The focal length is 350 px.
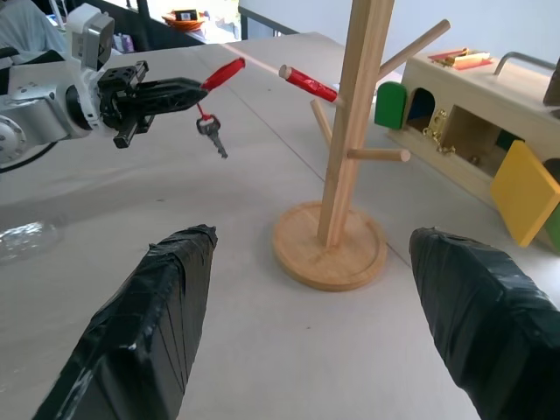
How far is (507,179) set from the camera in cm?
40.2

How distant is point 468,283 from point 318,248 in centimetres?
30.6

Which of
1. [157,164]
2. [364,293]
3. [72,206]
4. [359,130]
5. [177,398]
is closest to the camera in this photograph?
[177,398]

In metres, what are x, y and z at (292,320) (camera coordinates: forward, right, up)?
(0.318, 0.017, -0.101)

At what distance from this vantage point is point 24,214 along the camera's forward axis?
402 millimetres

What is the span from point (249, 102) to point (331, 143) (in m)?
0.394

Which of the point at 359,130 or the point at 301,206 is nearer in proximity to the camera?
the point at 359,130

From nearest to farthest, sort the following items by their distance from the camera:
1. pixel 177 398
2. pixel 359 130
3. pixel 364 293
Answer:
pixel 177 398 → pixel 359 130 → pixel 364 293

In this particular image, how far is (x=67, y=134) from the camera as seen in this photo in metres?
0.393

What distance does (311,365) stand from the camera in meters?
0.286

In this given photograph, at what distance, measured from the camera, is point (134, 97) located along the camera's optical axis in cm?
37.1

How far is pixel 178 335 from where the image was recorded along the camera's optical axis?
70 millimetres

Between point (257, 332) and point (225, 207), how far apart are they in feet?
0.572

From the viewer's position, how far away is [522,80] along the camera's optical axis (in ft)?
1.501

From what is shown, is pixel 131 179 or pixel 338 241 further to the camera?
pixel 131 179

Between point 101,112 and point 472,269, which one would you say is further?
point 101,112

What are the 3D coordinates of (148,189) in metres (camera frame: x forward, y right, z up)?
(0.450, -0.164, 0.028)

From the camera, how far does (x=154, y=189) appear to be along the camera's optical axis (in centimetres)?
45.1

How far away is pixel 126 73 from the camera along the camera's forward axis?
0.372 metres

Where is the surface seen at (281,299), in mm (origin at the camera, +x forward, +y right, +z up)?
(335, 7, -86)

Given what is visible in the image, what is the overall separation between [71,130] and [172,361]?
402 millimetres

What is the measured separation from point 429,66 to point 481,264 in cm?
50.5
